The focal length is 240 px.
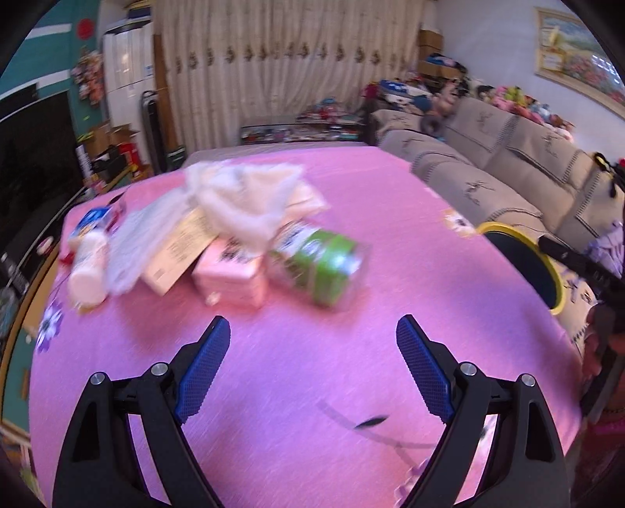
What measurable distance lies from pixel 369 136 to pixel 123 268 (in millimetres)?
2396

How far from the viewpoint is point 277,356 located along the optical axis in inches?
6.15

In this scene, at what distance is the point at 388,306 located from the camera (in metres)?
0.189

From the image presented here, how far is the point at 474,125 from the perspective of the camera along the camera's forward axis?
1385 millimetres

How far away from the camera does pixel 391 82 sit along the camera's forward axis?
170.4 centimetres

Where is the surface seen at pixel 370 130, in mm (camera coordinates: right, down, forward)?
(582, -1230, 2046)

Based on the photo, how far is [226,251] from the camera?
0.577 feet

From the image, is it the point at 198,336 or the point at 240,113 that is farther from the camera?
the point at 240,113

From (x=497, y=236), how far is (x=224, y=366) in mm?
516

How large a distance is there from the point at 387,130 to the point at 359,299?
6.639 ft

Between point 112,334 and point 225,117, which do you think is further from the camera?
point 225,117

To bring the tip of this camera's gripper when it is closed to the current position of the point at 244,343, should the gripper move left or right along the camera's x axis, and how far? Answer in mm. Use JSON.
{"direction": "left", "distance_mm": 48}

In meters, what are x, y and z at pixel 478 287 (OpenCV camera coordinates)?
(0.175, 0.031, 0.205)

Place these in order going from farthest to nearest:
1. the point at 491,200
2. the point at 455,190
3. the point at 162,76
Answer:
the point at 162,76, the point at 455,190, the point at 491,200

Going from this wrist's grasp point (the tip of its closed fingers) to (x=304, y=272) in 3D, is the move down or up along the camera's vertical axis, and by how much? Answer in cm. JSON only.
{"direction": "up", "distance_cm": 2.4}

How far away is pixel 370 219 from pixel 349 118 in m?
2.490

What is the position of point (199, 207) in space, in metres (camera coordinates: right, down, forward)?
(-0.085, -0.039, 0.167)

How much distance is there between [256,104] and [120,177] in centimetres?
164.7

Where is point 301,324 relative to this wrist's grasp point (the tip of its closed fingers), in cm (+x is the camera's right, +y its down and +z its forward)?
(-0.7, 1.5, 4.6)

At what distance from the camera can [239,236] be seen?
178 millimetres

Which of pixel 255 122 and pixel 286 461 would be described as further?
pixel 255 122

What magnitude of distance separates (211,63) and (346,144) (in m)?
1.717

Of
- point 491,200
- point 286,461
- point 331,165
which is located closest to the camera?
point 286,461

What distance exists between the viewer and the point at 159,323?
0.547 feet

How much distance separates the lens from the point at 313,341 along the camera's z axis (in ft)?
0.545

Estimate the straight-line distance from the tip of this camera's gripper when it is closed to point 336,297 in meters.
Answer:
0.051

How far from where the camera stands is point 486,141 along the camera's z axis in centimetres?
128.7
